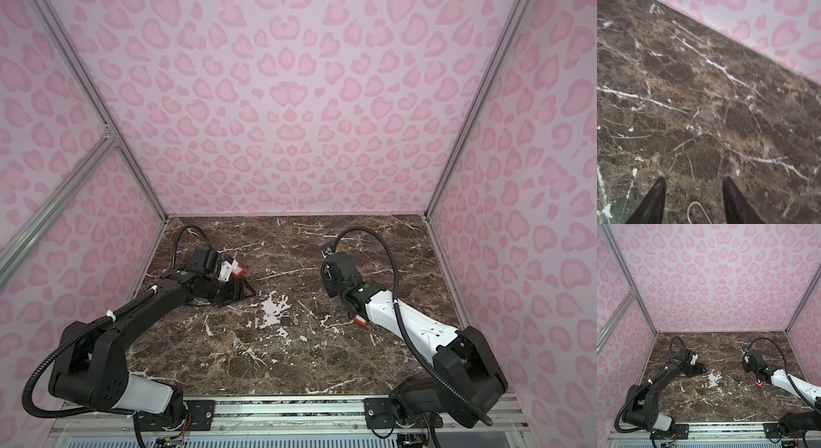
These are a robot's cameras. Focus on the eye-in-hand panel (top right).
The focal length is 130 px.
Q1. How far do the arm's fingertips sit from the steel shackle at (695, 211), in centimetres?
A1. approx. 15.5 cm

